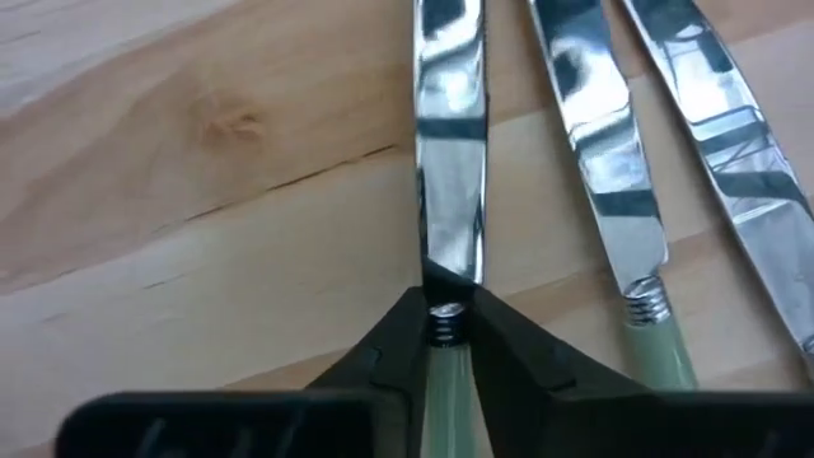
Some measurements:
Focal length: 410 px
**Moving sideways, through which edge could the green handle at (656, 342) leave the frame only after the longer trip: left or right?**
Left

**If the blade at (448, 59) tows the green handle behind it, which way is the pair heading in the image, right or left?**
Left

